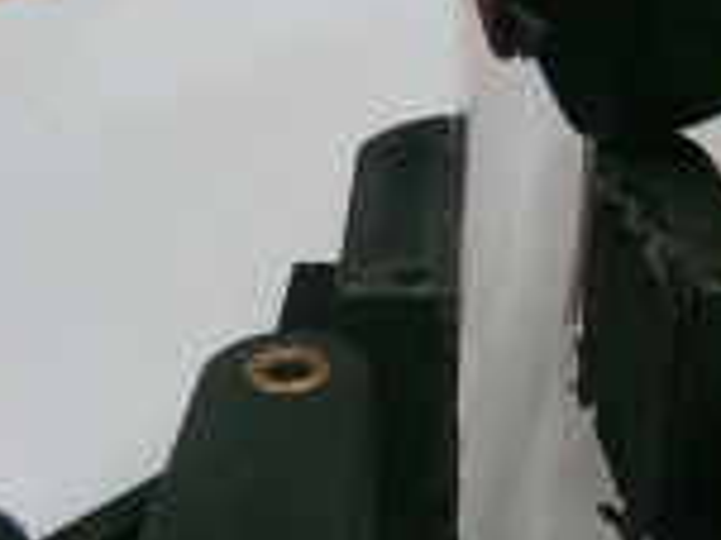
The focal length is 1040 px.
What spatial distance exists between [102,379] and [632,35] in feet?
0.801

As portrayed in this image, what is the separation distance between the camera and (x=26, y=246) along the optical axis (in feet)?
1.093

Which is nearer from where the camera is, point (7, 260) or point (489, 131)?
point (489, 131)

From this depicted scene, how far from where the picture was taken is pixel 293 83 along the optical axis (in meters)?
0.401

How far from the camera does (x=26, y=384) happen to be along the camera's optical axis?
0.291 meters

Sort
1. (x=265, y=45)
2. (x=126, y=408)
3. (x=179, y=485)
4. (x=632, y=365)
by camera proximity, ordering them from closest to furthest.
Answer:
(x=179, y=485)
(x=632, y=365)
(x=126, y=408)
(x=265, y=45)

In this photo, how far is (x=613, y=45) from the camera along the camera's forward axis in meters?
0.070

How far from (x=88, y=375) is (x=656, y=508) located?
0.232 m

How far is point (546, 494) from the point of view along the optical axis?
108 millimetres

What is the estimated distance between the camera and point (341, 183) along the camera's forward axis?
35.6cm

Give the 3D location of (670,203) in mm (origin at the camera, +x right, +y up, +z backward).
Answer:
(25, 5, -81)

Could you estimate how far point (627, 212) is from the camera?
0.082 m

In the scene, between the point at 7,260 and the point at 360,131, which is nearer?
the point at 7,260

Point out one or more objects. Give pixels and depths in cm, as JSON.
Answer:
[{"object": "blue-capped test tube", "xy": [518, 193], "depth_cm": 8.1}]

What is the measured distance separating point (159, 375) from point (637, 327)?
0.226 meters

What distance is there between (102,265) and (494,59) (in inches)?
10.52

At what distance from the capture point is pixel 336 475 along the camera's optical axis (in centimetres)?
6.4

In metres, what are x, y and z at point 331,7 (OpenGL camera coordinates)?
(-0.012, 0.115, -0.446)
